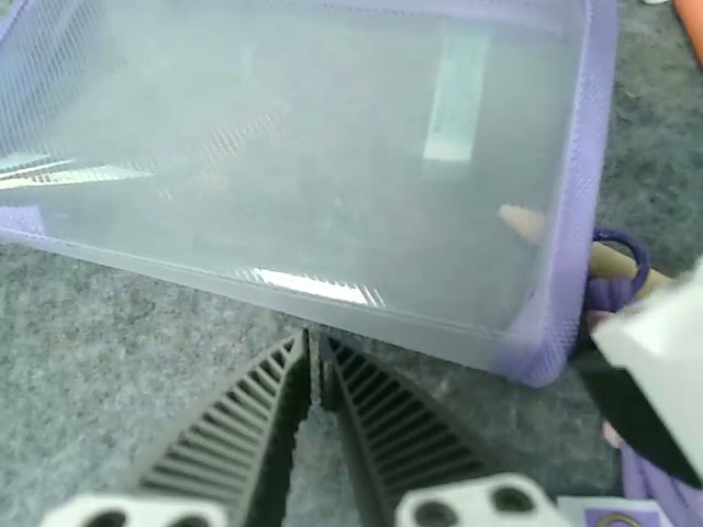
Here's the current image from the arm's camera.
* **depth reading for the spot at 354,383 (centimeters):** 10.9
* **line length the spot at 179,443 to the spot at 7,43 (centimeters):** 20.5
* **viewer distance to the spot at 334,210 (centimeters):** 17.5
